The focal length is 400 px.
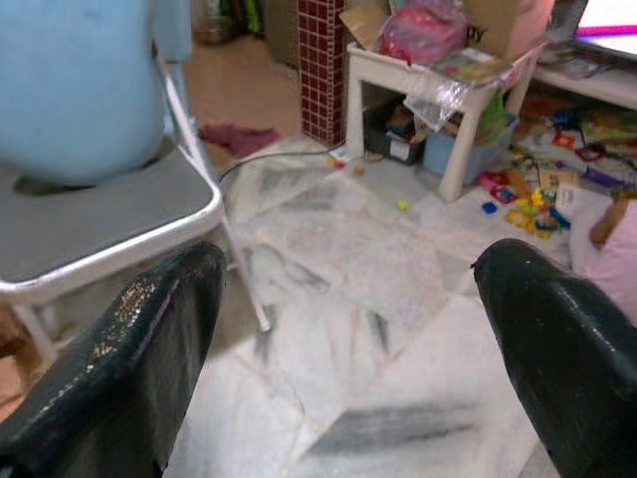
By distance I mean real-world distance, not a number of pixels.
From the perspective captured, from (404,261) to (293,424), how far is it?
540 millimetres

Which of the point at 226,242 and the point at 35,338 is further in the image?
the point at 226,242

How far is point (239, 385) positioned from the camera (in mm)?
916

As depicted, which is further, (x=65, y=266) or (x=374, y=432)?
(x=374, y=432)

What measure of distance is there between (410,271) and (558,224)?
510 millimetres

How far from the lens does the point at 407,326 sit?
3.323 ft

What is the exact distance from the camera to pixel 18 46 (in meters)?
0.672

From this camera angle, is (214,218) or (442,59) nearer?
(214,218)

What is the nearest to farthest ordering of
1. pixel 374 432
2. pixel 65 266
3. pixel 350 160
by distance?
pixel 65 266, pixel 374 432, pixel 350 160

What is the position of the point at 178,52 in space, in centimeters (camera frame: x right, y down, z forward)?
(-37.3, -48.7, 108.8)

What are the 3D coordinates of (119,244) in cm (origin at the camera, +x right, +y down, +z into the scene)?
(-33.7, 1.8, 69.1)

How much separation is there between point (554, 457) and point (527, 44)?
139.9 centimetres

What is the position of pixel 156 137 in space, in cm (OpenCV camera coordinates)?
(-32.8, -19.6, 82.6)

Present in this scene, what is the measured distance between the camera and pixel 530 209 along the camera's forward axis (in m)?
1.296

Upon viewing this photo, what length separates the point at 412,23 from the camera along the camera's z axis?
3.758 ft

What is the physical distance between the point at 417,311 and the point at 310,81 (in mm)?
913

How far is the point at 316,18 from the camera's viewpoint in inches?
51.58

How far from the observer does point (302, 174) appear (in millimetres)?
1465

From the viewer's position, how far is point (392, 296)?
1.078 m

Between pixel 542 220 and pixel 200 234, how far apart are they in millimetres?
1047

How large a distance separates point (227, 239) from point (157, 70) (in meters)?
0.384

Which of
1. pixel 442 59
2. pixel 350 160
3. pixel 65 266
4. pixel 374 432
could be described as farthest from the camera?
pixel 350 160

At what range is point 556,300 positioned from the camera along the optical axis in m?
0.071
